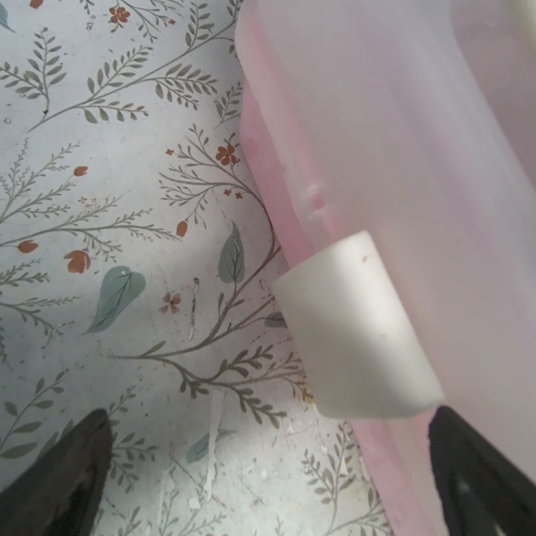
From the camera's view, is the claim 'the frosted lid at pixel (x=465, y=141) is not right of the white latch at pixel (x=355, y=329)' mistaken?
Yes

Is it untrue that the frosted lid at pixel (x=465, y=141) is not left of the white latch at pixel (x=355, y=329)?
No

With a gradient filter shading the upper part of the frame, which of the white latch at pixel (x=355, y=329) or the frosted lid at pixel (x=465, y=141) receives heavier shading?
The frosted lid

